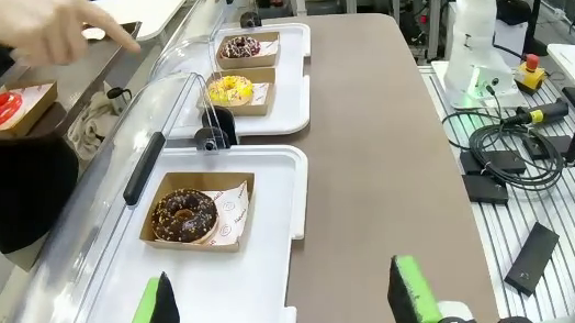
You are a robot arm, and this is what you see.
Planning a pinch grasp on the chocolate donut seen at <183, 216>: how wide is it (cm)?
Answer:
About 9.1 cm
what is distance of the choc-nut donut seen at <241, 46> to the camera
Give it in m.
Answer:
About 0.895 m
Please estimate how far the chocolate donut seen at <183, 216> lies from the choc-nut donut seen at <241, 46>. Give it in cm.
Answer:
About 49.7 cm
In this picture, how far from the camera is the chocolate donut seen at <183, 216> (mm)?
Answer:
About 540 mm
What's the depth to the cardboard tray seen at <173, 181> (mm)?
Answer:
About 606 mm
